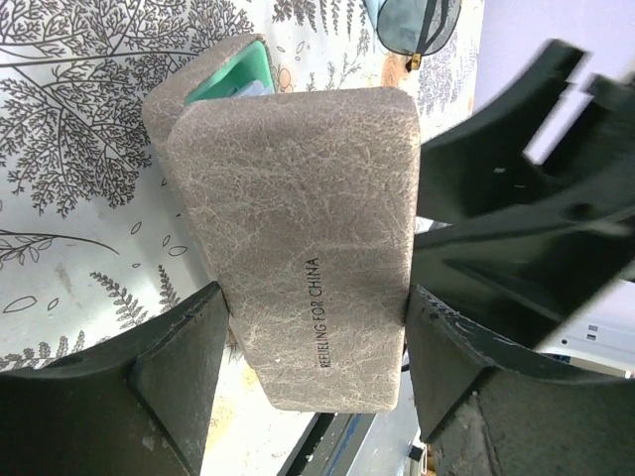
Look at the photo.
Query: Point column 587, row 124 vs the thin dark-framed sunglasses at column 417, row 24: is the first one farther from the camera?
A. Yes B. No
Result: B
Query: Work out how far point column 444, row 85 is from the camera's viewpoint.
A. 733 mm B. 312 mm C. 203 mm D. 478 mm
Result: D
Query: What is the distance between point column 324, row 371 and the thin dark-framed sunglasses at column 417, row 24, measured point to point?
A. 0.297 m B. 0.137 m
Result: A
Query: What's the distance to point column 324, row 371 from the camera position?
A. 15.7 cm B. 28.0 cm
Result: A
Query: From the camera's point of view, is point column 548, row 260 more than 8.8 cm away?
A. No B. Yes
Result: B
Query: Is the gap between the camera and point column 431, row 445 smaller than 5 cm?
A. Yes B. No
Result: B
